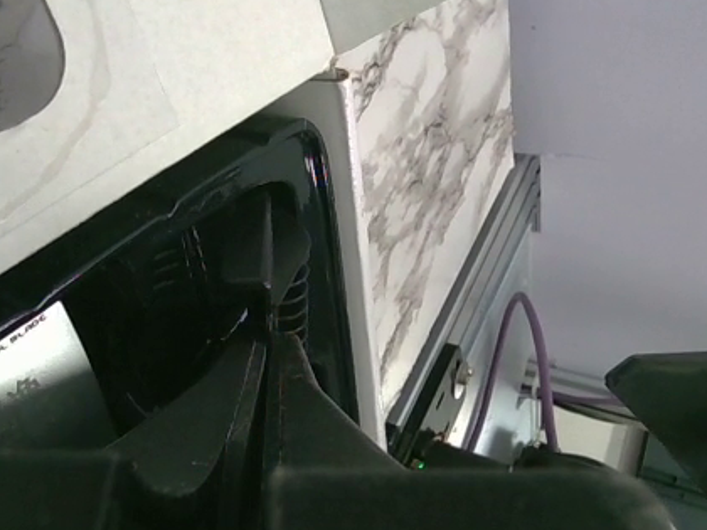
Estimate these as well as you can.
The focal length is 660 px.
How far is point [53, 249] from me, looking through this camera? (Unit: millimeters) No need to be exact.
105
Looking at this photo, what's the depth of point [443, 110]? (Unit: millimeters) No need to be exact.
398
Which lies at the greater depth: point [106, 100] or point [408, 29]?
point [408, 29]
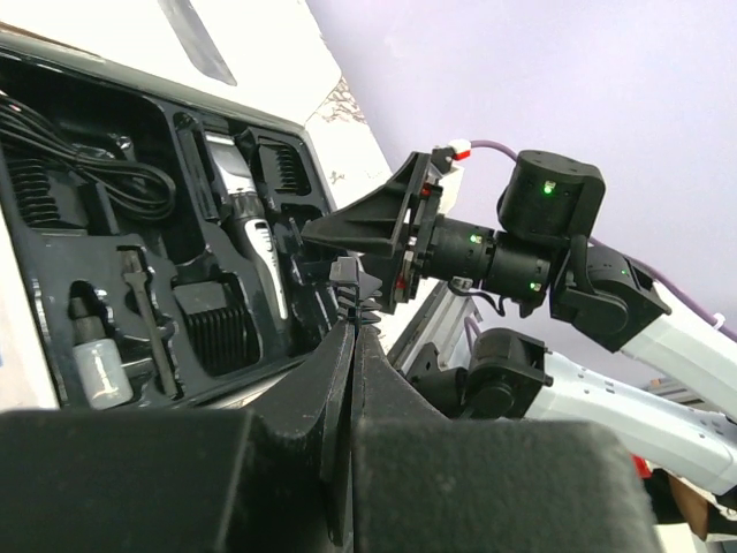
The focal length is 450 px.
How far is point [93, 369] from me, looking through this camera? (Unit: millimeters) No need to be exact.
199
Looking at this photo, what's the depth of point [168, 406]? (Unit: millimeters) No need to be exact.
221
Which lies at the greater depth: point [456, 86] or point [259, 59]?
point [456, 86]
